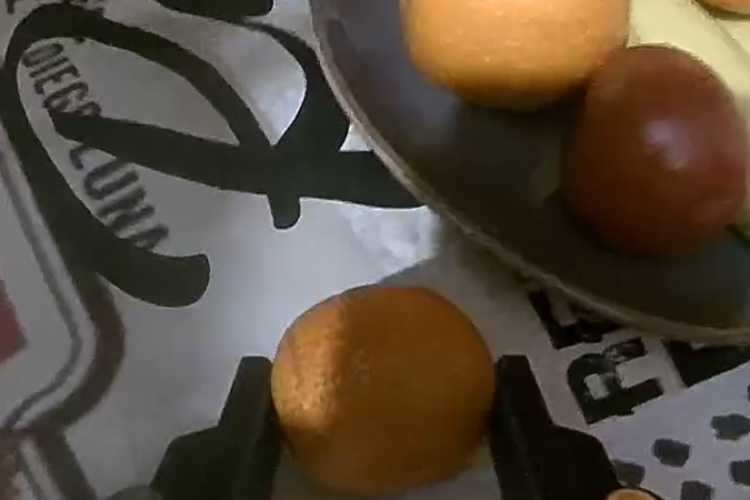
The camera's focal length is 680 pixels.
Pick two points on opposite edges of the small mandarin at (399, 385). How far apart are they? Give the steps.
Actual span ≈ 3.6 cm
Edge pixels: (277, 421), (491, 358)
Apparent span = √((491 - 277)² + (421 - 358)²) = 223 px
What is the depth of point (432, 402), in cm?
10.0
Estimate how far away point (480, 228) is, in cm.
13.8
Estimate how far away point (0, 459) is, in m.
0.11
